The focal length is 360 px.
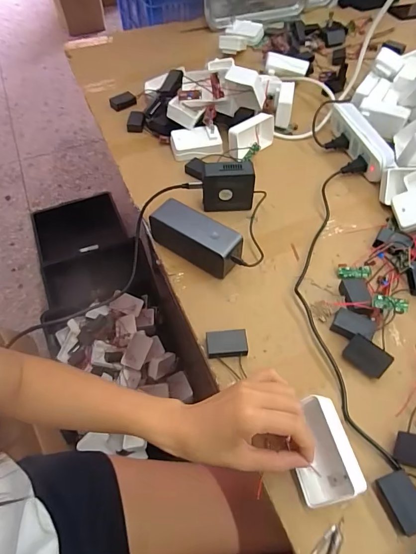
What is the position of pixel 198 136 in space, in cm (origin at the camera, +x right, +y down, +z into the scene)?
(-1.7, -24.6, 63.6)

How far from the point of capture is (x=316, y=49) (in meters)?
0.85

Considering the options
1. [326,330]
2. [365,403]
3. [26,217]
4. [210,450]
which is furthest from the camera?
[26,217]

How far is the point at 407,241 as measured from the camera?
1.671 feet

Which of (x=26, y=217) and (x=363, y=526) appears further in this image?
(x=26, y=217)

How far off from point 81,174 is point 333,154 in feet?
4.45

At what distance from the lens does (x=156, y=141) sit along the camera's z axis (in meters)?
0.67

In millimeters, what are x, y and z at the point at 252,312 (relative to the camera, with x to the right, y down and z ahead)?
(58, 46, 474)

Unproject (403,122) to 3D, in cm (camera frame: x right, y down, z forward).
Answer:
(34.4, -27.2, 63.7)

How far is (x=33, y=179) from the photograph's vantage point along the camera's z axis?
5.507 ft

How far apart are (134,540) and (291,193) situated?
0.53 m

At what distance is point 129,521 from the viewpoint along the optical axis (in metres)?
0.45

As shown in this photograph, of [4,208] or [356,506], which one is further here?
[4,208]

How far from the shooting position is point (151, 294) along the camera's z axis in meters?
1.10

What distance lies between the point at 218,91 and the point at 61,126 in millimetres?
1582

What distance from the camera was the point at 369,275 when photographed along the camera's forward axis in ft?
1.62

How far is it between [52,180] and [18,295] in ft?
2.01

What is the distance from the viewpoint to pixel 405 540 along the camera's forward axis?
33.2cm

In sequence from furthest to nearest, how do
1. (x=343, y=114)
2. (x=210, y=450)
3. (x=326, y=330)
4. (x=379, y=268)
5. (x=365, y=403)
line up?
(x=343, y=114)
(x=379, y=268)
(x=326, y=330)
(x=365, y=403)
(x=210, y=450)

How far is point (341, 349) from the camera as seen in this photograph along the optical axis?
1.445 feet

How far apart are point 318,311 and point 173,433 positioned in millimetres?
237

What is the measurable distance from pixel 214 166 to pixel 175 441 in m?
0.37

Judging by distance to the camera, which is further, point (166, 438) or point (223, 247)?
point (223, 247)
